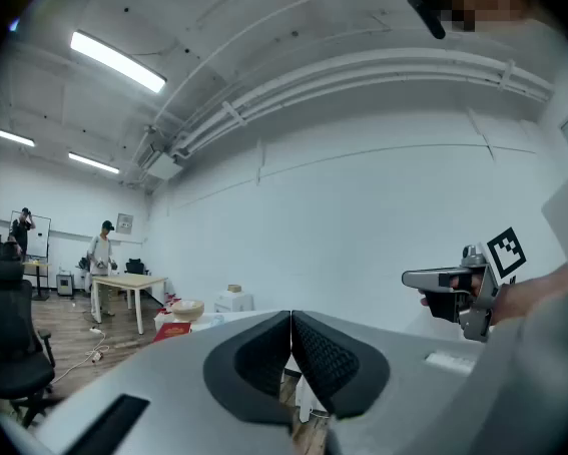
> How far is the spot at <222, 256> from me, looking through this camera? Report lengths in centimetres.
191.4
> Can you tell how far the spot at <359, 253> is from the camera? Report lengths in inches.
45.0
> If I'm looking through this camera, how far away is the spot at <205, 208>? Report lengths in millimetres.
2300
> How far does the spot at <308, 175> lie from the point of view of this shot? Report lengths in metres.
1.498
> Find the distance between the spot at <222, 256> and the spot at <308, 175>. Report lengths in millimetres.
1449
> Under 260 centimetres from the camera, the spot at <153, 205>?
Nope.
